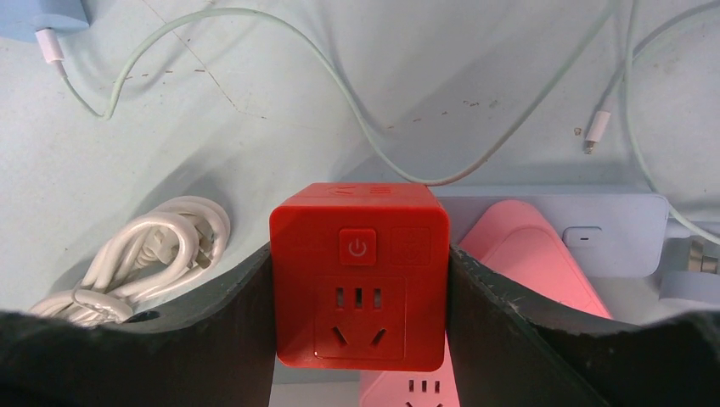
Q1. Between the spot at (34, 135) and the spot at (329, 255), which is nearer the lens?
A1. spot at (329, 255)

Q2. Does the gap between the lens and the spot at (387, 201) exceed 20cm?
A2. No

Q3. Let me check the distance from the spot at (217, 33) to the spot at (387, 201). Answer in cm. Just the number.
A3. 15.5

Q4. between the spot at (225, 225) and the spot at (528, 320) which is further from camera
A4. spot at (225, 225)

